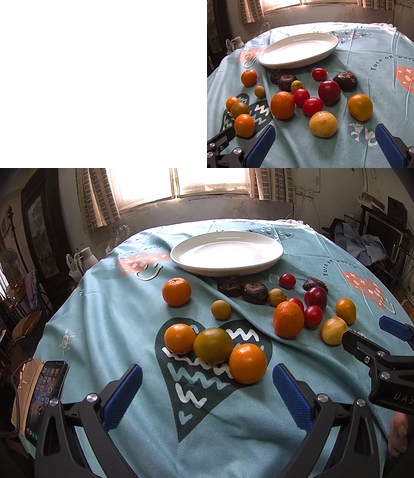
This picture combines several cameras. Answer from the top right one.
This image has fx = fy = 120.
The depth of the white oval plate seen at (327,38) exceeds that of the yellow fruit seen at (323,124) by 26.1 cm.
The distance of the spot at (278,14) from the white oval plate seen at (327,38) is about 106.5 cm.
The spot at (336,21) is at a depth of 107.8 cm.
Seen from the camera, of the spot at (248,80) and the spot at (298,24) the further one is the spot at (298,24).
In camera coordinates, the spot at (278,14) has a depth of 115.4 cm.
